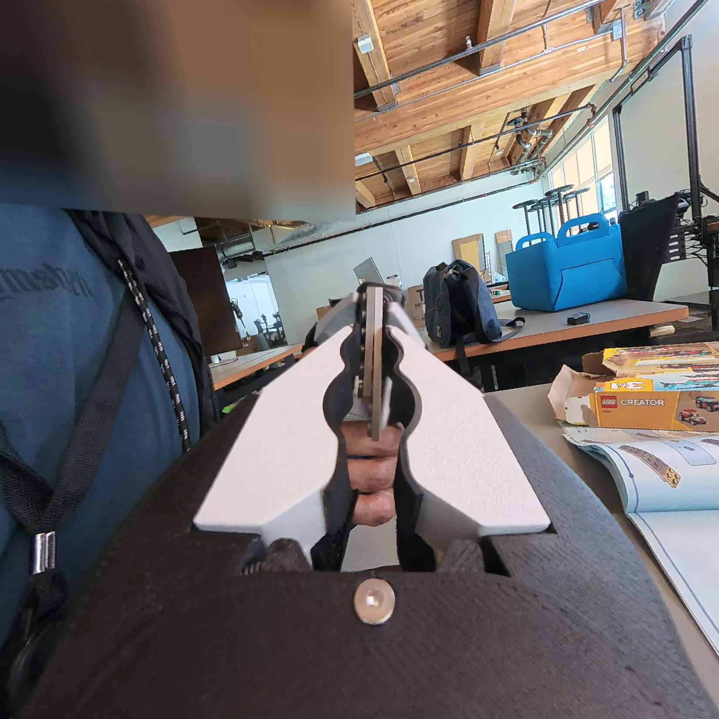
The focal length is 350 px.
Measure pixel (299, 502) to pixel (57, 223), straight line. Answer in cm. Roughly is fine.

roughly 26 centimeters

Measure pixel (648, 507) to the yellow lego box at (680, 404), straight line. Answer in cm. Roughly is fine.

roughly 16 centimeters

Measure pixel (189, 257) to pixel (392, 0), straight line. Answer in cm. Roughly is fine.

roughly 296 centimeters

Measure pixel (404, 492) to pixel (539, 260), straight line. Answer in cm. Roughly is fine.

roughly 146 centimeters

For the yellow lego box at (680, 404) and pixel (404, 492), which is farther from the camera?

The yellow lego box at (680, 404) sits farther back.

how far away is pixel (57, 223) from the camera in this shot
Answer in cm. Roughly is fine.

Estimated at 23 centimeters.

